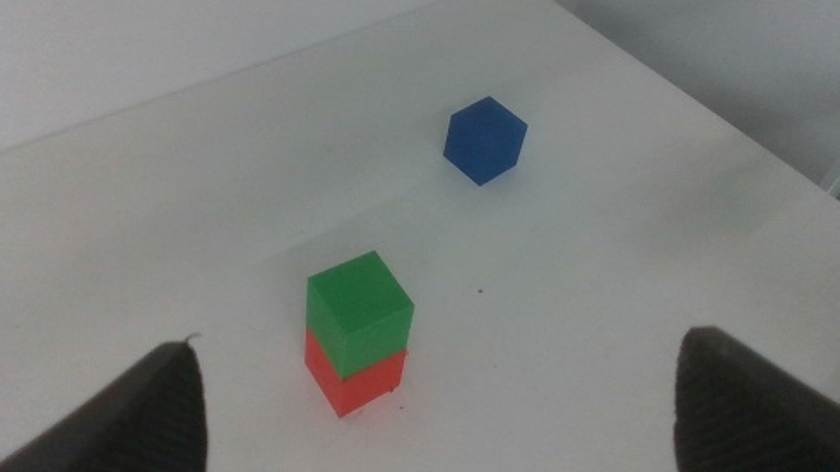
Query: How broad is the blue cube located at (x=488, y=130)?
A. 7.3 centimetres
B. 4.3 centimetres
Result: A. 7.3 centimetres
